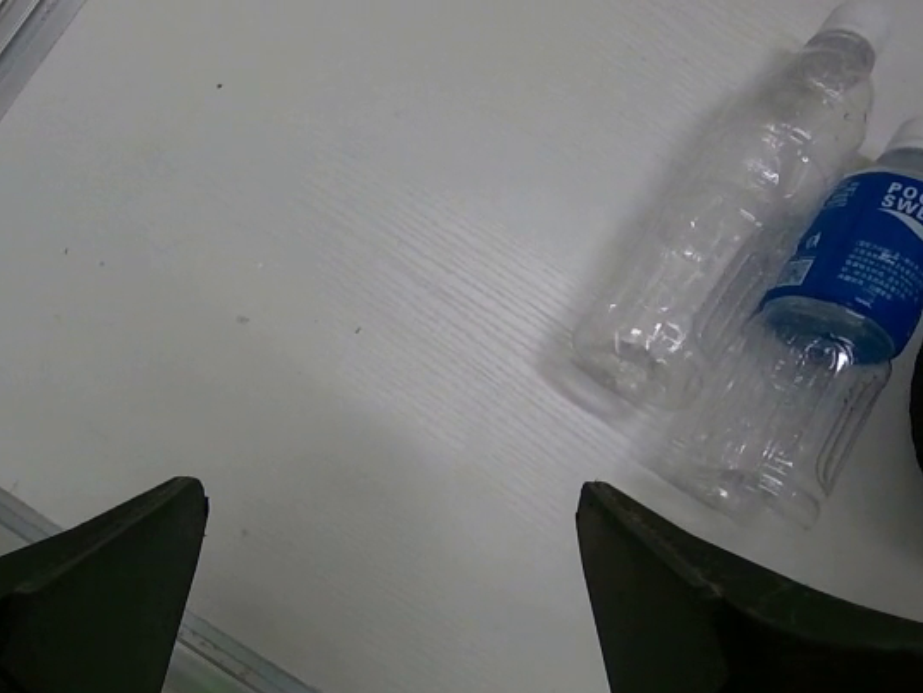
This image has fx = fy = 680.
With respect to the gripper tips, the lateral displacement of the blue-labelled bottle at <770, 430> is 18.9 cm to the right.
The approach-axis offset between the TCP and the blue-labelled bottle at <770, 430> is 13.3 cm.
